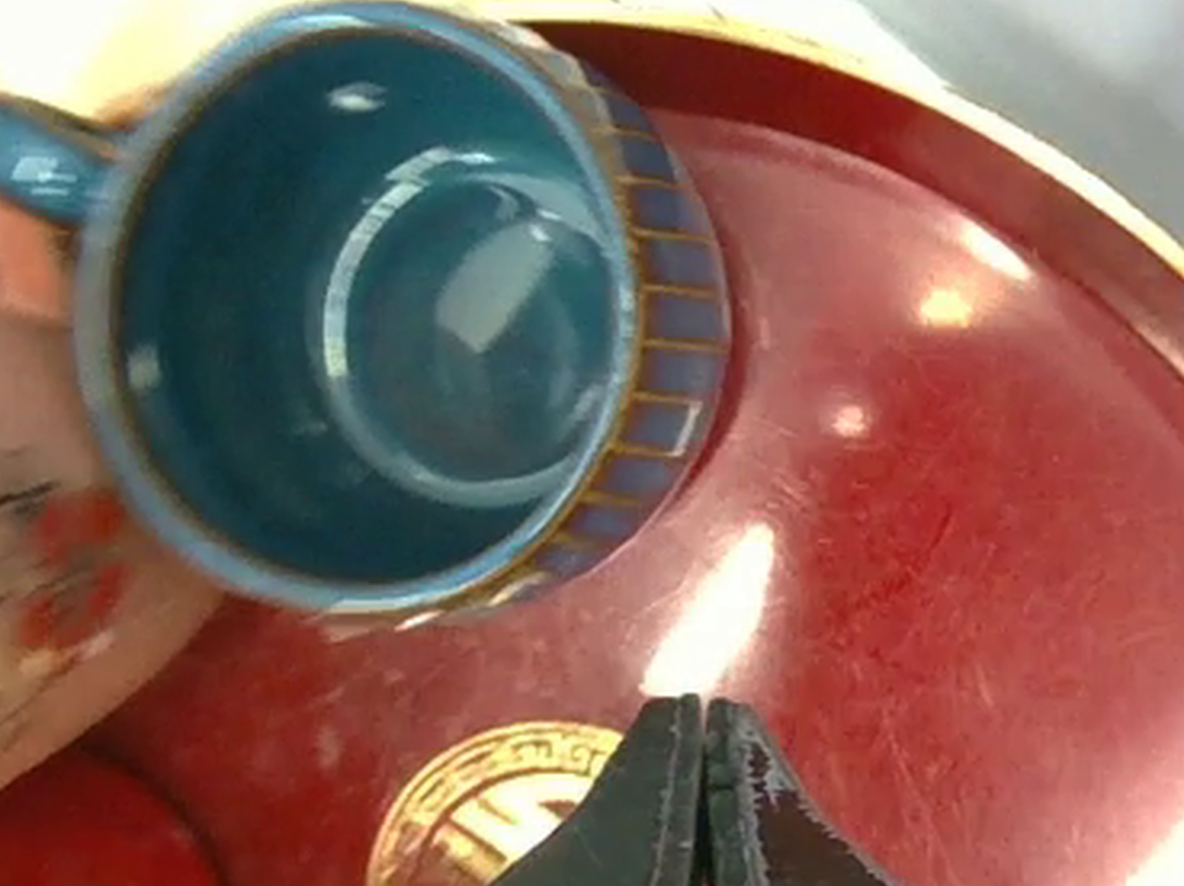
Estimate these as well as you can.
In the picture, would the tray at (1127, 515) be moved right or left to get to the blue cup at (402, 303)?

left

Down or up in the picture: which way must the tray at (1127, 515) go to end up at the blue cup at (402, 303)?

up

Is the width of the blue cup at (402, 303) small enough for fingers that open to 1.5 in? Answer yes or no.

no

